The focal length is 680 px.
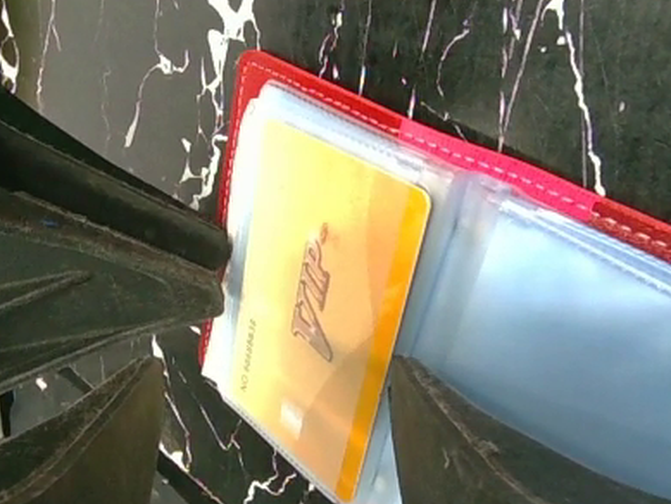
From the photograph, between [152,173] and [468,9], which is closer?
[468,9]

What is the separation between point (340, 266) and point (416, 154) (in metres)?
0.032

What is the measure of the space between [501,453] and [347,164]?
78 millimetres

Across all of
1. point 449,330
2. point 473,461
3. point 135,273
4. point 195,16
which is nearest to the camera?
point 473,461

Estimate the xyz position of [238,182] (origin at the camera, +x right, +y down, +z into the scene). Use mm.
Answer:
(-26, -19, 182)

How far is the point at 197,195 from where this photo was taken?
8.31 inches

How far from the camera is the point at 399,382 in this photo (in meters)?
0.139

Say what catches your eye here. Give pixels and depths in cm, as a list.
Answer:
- orange credit card marked VIP (325, 287): 16.2 cm

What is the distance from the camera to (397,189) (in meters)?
0.142

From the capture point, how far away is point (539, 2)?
127 mm

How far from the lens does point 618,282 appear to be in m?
0.116

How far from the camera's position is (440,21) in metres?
0.141

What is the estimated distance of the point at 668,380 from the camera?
11.2 centimetres

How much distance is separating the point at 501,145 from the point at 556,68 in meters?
0.018

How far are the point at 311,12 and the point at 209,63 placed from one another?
4.3 centimetres

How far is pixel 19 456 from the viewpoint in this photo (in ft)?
0.279

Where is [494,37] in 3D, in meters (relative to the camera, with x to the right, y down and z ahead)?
(0.030, -0.041, 0.134)

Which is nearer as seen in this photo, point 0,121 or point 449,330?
point 449,330
